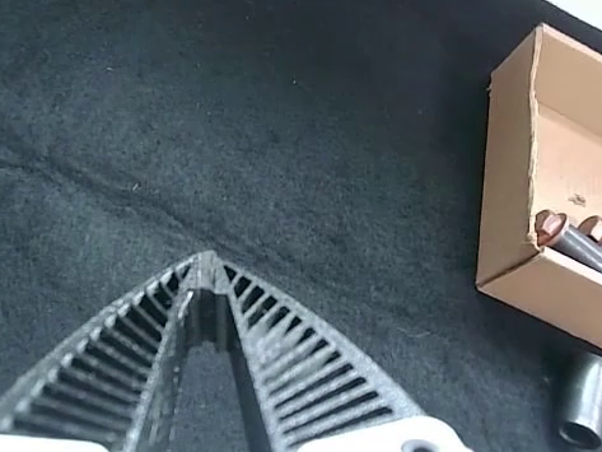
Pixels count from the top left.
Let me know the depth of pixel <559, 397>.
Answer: 25 cm.
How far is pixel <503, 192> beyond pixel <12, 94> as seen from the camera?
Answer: 7 cm.
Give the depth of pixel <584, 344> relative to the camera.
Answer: 27 cm.
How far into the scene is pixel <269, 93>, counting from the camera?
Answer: 26 cm.
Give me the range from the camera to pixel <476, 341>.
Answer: 24 cm.
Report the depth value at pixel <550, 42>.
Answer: 30 cm.
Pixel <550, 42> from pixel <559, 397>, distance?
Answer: 17 cm.
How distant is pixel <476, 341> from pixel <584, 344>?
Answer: 6 cm.
